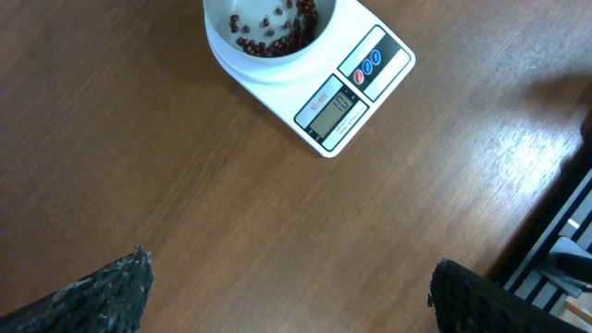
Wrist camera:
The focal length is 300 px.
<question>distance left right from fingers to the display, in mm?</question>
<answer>right 38</answer>
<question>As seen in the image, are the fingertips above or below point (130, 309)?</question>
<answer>above</answer>
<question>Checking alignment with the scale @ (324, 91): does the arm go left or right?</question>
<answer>right</answer>
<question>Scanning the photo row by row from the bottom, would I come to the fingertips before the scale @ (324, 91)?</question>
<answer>yes</answer>
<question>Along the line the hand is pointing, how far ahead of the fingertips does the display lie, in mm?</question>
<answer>250</answer>
